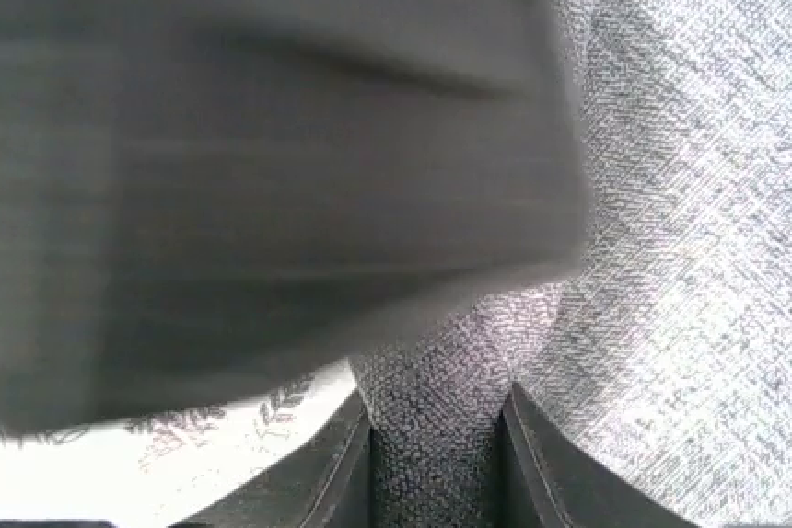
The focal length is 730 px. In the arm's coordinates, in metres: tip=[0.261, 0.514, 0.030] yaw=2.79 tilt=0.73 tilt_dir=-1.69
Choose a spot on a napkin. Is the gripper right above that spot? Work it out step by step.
Napkin: at (780, 225)
Where the gripper would land: (441, 399)
Offset right in the image ≈ 0.067 m
Offset up in the image ≈ 0.036 m
Image right, in the arm's axes = (cos(yaw), sin(yaw)) = (cos(2.79), sin(2.79)) = (-0.939, 0.344)
Image up, in the arm's axes = (-sin(yaw), cos(yaw)) = (-0.344, -0.939)
Move = offset right · image right + offset up · image up = 0.067 · (-0.939, 0.344) + 0.036 · (-0.344, -0.939) = (-0.075, -0.011) m
Target = tip + move = (0.261, 0.514) + (-0.075, -0.011) = (0.186, 0.503) m
Distance to move = √((-0.075)² + (-0.011)²) = 0.076 m
Lined up (within 0.02 m)? 0.076 ≥ 0.02, so no
